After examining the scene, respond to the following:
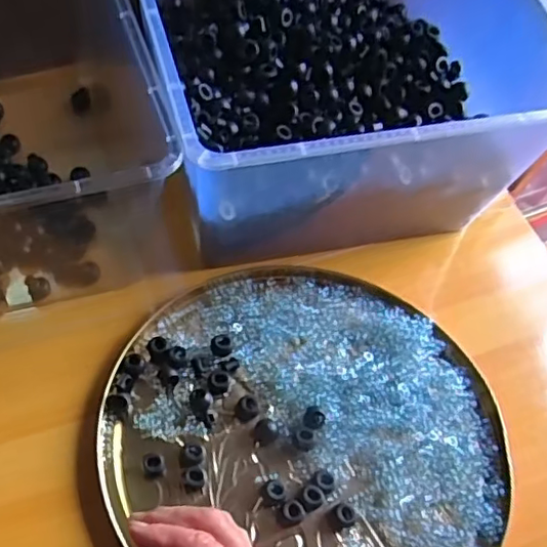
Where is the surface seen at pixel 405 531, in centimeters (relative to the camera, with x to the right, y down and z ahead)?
(9.3, 18.3, 41.0)

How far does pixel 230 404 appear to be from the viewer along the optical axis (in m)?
0.446

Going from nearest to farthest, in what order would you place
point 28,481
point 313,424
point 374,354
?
point 28,481, point 313,424, point 374,354

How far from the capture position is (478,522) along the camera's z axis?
1.379 ft

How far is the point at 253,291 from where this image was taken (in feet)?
1.648

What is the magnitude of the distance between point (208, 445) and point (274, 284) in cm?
15.2

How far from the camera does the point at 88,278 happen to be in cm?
48.6

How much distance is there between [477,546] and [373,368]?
146 mm

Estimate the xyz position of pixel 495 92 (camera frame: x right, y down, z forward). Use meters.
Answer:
(0.177, -0.140, 0.574)

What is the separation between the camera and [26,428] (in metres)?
0.407

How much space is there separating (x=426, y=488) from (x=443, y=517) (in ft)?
0.076

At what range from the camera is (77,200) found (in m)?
0.525

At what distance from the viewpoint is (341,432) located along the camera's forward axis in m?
0.437

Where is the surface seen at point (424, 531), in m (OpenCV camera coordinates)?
(0.106, 0.183, 0.413)

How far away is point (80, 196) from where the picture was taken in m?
0.529

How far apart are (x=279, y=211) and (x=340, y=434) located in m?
0.176

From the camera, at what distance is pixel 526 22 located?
0.548 meters

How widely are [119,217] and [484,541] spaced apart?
15.36 inches

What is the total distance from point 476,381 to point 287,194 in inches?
8.10

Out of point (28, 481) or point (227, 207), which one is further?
point (227, 207)

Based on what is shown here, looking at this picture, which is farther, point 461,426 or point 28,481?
point 461,426

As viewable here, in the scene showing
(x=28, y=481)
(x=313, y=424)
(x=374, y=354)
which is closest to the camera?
(x=28, y=481)

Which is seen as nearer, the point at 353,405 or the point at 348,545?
the point at 348,545
